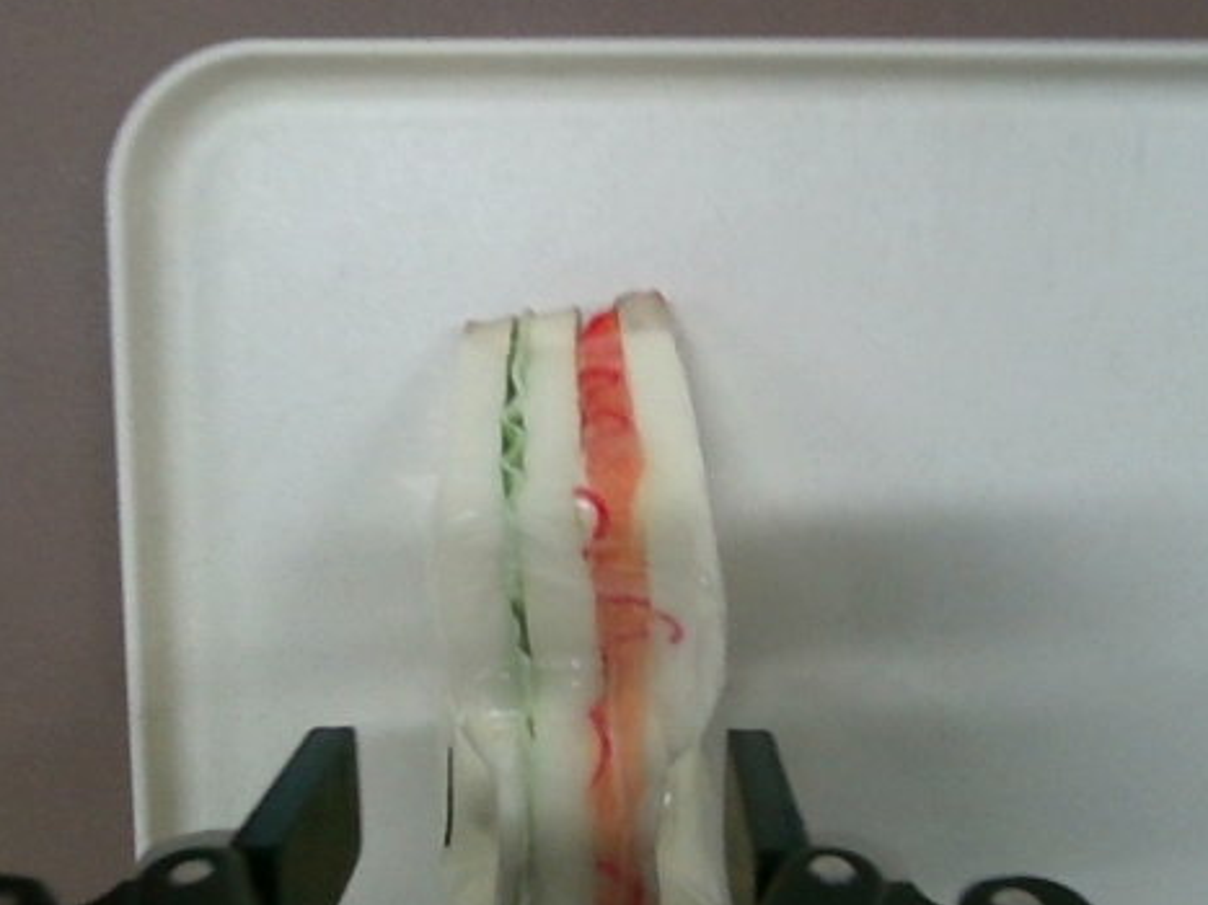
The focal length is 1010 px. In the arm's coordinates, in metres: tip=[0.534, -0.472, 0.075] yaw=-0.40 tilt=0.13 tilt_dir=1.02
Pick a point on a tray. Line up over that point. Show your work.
Tray: at (1064, 327)
Spot straight below the gripper: (545, 771)
Error right in the image: about 0.117 m
Error up in the image: about 0.077 m
Image right, in the arm's axes = (cos(yaw), sin(yaw)) = (cos(-0.40), sin(-0.40)) = (0.921, -0.389)
Image up, in the arm's axes = (-sin(yaw), cos(yaw)) = (0.389, 0.921)
Move = error right * image right + error up * image up = 0.117 * (0.921, -0.389) + 0.077 * (0.389, 0.921) = (0.138, 0.025) m
Goal = tip + move = (0.534, -0.472) + (0.138, 0.025) = (0.672, -0.447) m
Distance to move = sqrt(0.138^2 + 0.025^2) = 0.140 m
Lined up before moving (within 0.02 m)? 0.140 >= 0.02, so no
